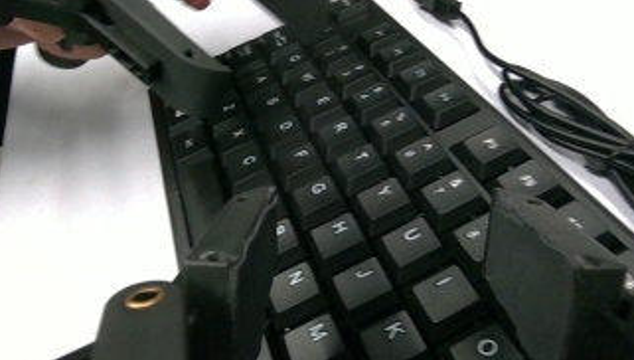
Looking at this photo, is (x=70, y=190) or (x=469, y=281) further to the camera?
(x=70, y=190)

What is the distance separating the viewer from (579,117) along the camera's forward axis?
0.530 feet

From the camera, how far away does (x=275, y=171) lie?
16.9 centimetres

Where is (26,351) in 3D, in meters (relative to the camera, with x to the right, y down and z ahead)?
(-0.107, 0.063, 0.162)

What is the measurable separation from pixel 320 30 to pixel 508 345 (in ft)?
0.53

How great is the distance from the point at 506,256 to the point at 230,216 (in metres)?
0.06

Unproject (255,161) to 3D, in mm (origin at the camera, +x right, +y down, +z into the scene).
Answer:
(-24, -7, 170)

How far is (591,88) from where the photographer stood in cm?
17.6

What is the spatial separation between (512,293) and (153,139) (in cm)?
19.1

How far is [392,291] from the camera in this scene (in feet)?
0.40

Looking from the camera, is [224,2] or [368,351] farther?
[224,2]

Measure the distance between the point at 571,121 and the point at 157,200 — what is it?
0.565ft

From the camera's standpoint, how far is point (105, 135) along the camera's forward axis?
0.774 ft

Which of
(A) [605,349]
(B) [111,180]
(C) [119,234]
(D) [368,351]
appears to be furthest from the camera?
(B) [111,180]

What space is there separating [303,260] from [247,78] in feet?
0.35

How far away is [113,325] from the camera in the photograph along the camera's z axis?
0.06 m

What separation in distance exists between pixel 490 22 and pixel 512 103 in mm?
73

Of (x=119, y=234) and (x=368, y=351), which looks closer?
(x=368, y=351)

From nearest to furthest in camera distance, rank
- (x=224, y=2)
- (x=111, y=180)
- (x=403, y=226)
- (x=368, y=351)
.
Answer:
1. (x=368, y=351)
2. (x=403, y=226)
3. (x=111, y=180)
4. (x=224, y=2)

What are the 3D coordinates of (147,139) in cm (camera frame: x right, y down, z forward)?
(-8.6, -2.1, 22.4)

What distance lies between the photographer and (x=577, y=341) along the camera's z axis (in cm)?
6.5

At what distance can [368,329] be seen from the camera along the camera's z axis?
0.378ft

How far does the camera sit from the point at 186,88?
150mm
